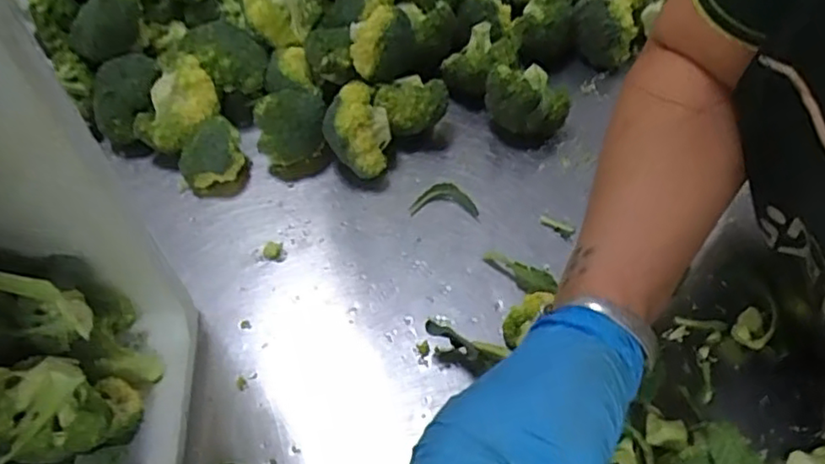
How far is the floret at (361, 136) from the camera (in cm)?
53.4
